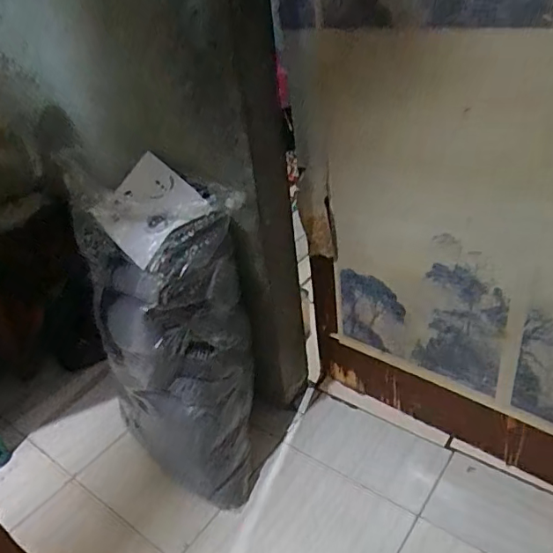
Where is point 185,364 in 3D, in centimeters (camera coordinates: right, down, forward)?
(-21.2, 20.5, 120.6)

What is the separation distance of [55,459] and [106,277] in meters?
0.600

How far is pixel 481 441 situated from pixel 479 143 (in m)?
0.784

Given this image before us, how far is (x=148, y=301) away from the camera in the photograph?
1.147 metres

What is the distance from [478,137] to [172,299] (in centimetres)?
69.9

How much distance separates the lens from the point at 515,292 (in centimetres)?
104.1

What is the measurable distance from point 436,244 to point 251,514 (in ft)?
2.521

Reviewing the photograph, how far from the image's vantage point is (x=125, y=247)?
120.4cm

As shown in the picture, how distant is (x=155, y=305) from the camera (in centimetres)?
113.0

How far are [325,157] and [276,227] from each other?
1.180ft

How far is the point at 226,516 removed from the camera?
49.14 inches

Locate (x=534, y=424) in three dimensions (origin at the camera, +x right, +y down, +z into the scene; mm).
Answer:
(576, 331, 1157)

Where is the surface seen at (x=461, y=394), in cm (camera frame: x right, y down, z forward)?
(44.7, 28.3, 125.1)

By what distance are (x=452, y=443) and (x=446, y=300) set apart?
1.442ft

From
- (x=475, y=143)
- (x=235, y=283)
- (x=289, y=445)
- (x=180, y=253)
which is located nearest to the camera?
(x=475, y=143)

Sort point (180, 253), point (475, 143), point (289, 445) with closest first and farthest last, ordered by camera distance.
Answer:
point (475, 143), point (180, 253), point (289, 445)

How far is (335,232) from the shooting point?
1.339 m

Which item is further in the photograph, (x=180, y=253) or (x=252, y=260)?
(x=252, y=260)

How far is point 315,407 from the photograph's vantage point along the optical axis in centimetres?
153.0

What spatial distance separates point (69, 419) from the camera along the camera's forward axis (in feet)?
5.142

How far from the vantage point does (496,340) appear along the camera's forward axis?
1115 millimetres

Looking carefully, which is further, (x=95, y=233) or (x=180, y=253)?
(x=95, y=233)

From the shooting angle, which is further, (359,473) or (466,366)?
(359,473)
